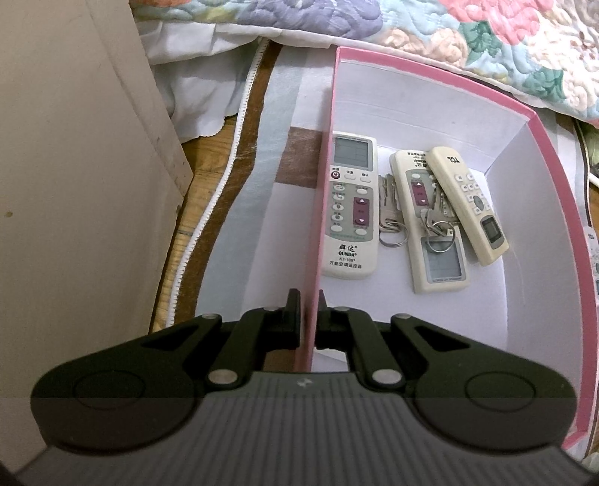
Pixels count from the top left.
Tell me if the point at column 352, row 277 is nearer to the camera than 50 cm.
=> Yes
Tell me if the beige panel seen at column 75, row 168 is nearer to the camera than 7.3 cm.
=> No
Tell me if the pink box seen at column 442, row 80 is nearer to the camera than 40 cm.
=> Yes
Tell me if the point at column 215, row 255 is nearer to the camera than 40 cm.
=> Yes
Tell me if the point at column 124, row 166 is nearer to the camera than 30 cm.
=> Yes
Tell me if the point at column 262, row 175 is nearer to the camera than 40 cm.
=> Yes
